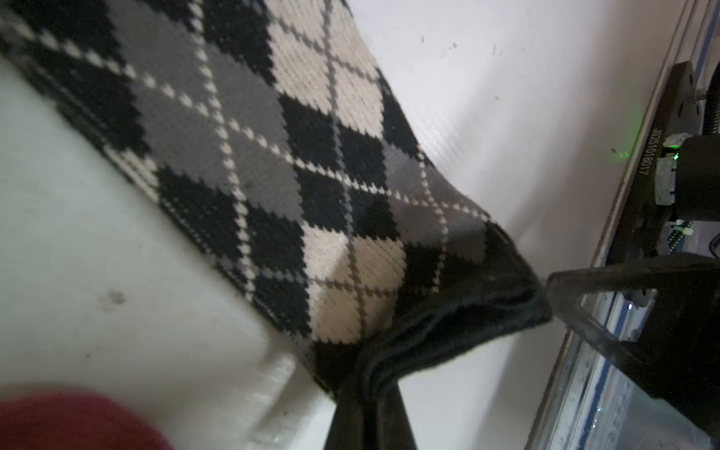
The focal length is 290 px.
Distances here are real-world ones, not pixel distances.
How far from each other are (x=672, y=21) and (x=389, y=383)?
36.5cm

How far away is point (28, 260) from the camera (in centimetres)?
6.6

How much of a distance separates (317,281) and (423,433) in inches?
3.54

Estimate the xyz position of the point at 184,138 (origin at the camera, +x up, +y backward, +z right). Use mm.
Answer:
(20, -73, -43)

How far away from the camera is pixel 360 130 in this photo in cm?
9.6

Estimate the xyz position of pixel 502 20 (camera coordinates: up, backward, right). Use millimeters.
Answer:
(88, -131, 66)

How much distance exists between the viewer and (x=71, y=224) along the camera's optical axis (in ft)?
0.223

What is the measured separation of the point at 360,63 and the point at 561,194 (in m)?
0.147

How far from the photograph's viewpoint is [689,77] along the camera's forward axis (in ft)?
0.790

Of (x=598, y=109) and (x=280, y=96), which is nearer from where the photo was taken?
(x=280, y=96)

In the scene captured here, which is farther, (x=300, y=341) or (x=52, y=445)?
(x=300, y=341)

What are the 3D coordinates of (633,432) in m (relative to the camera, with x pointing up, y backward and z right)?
(-0.178, -0.258, 0.251)

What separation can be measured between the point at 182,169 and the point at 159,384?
0.177 feet

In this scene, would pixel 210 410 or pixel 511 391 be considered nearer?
pixel 210 410

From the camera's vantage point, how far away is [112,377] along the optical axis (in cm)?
7.5

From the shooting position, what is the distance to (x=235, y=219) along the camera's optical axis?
8.2cm

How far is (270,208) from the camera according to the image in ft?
0.281

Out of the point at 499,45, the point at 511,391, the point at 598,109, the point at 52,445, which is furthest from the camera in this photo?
the point at 598,109

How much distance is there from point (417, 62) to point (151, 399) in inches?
5.14

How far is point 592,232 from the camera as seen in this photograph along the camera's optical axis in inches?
7.74

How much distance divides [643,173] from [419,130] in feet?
0.737

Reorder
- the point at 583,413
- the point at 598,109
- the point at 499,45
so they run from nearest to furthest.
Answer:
1. the point at 499,45
2. the point at 598,109
3. the point at 583,413

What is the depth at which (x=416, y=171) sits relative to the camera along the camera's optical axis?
0.107 m
